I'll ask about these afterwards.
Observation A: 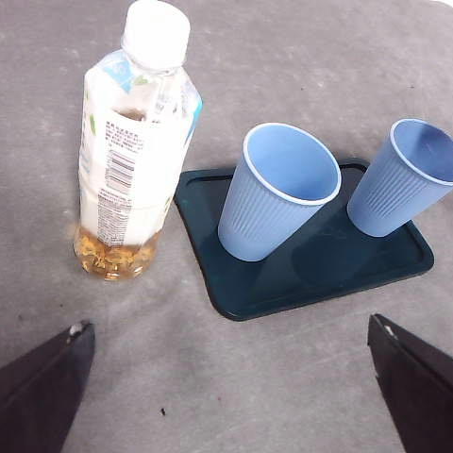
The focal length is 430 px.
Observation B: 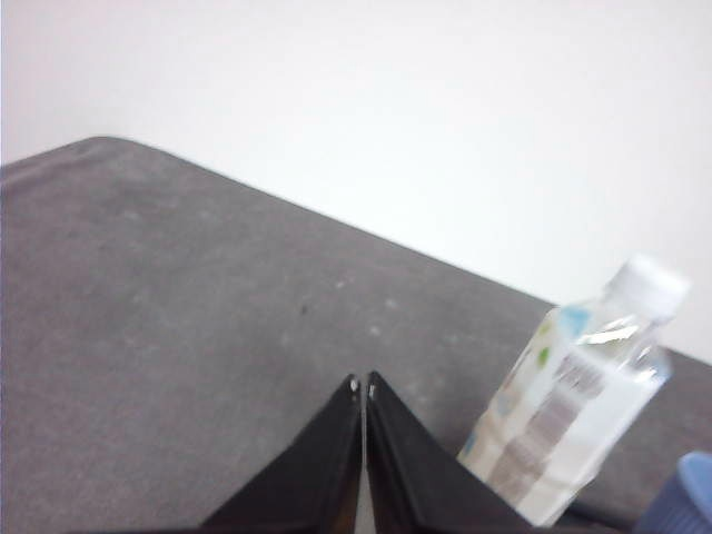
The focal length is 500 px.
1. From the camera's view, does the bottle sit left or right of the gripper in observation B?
right
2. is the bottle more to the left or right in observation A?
left
